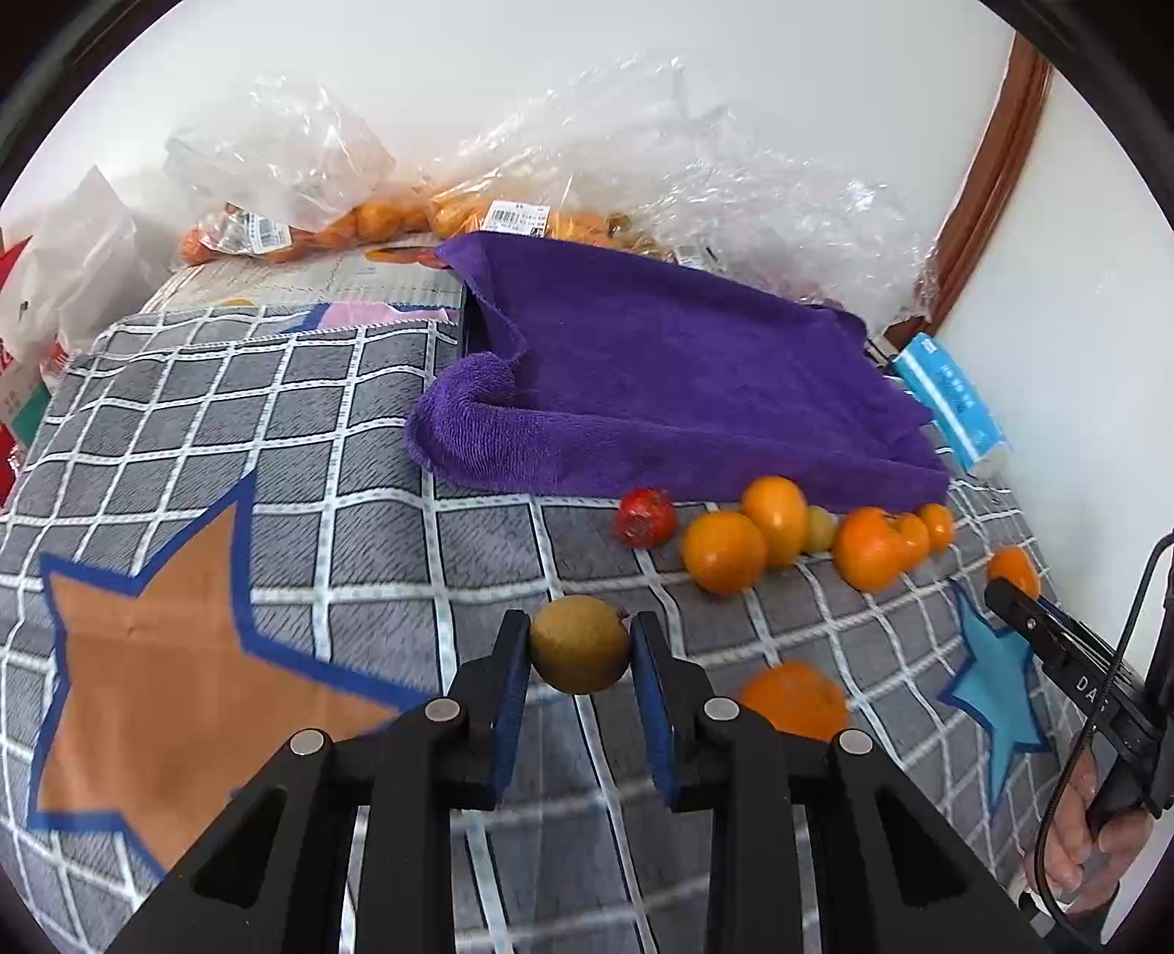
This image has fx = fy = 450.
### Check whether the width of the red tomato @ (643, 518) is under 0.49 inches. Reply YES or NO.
NO.

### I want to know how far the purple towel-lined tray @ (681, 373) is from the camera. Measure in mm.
Estimated at 265 millimetres.

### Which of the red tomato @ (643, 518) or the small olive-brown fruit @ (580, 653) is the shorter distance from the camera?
The small olive-brown fruit is the nearer one.

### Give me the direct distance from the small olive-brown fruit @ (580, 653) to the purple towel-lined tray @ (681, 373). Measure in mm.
Best guess: 210 millimetres.

